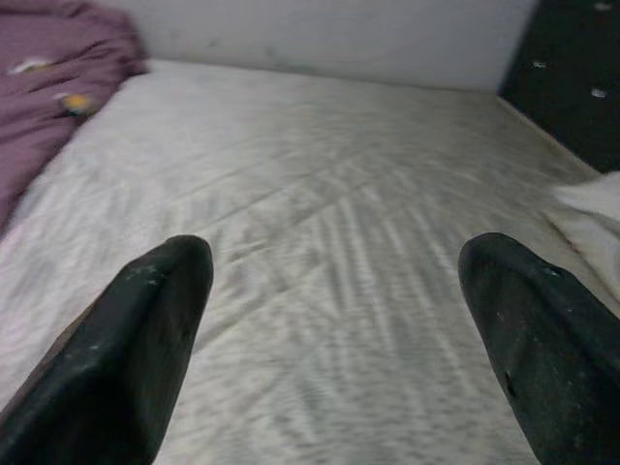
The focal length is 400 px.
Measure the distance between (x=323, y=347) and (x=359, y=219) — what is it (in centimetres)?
28.5

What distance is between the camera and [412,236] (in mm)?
695

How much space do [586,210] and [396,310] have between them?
419 mm

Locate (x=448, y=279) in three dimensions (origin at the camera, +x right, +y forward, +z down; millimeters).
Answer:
(214, 622, 73)

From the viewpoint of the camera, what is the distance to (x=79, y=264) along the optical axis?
55.5cm

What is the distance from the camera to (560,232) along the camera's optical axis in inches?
29.99

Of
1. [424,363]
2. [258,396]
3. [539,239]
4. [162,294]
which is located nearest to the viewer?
[162,294]

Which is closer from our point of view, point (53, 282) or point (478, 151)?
point (53, 282)

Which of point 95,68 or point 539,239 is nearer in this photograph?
point 539,239

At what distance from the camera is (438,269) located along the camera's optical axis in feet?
2.092

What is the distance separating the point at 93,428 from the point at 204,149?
0.833 meters

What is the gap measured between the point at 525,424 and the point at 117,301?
78 millimetres

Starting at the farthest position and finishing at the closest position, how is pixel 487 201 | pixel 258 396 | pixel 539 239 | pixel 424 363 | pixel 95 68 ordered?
pixel 95 68, pixel 487 201, pixel 539 239, pixel 424 363, pixel 258 396

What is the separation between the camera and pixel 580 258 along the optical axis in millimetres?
718

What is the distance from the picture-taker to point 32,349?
45.2 centimetres

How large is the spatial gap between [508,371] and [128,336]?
0.072m

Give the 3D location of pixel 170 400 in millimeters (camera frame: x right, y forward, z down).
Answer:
(-28, 79, 33)

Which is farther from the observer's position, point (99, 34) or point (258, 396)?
point (99, 34)

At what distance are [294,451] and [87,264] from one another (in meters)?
0.380

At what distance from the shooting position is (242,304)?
53.4 cm

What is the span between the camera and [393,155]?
929 mm

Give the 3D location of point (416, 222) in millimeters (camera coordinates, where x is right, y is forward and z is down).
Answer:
(193, 731, -20)

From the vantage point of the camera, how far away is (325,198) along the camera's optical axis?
0.755 meters
